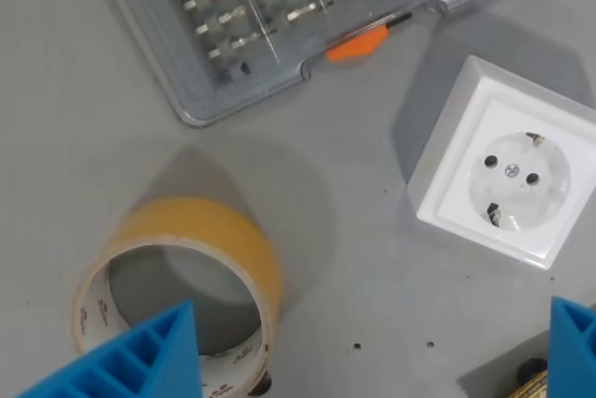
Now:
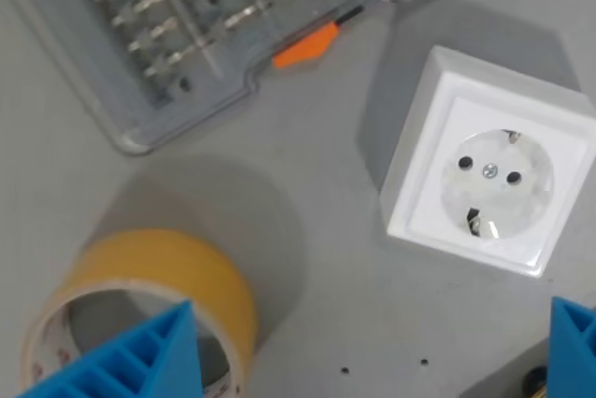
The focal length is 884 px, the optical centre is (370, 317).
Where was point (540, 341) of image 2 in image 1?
[539, 334]
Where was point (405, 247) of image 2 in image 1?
[429, 233]
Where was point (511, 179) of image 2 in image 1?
[530, 180]
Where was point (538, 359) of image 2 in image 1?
[534, 350]
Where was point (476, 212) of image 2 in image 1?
[496, 206]
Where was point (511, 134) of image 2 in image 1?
[536, 138]
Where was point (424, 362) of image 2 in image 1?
[430, 344]
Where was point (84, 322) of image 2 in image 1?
[121, 281]
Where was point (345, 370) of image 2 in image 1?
[357, 346]
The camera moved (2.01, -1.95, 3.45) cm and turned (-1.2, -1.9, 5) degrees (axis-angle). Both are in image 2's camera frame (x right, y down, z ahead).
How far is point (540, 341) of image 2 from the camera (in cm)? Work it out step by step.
Same point in image 1: (539, 334)
Lens distortion: small
Corrected for the turn = (539, 334) rotated by (1.2, 1.9, -5) degrees = (570, 299)
Disparity in y = 299 − 341 = -42 px
Pixels from centre = 299 − 317 = -18 px
Depth = (focal length × move down − pixels from centre × move ahead) ÷ disparity = (884 × (-1.95) − (-18) × 3.45) ÷ (-42) = (-1723.8 − (-62.1)) ÷ (-42) = -1661.7 ÷ (-42) = 39.6 cm
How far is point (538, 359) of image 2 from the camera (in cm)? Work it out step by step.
Same point in image 1: (534, 350)
Lens distortion: small
Corrected for the turn = (534, 350) rotated by (1.2, 1.9, -5) degrees = (566, 316)
Disparity in y = 316 − 359 = -43 px
Pixels from centre = 316 − 317 = -1 px
Depth = (focal length × move down − pixels from centre × move ahead) ÷ disparity = (884 × (-1.95) − (-1) × 3.45) ÷ (-43) = (-1723.8 − (-3.45)) ÷ (-43) = -1720.35 ÷ (-43) = 40.0 cm
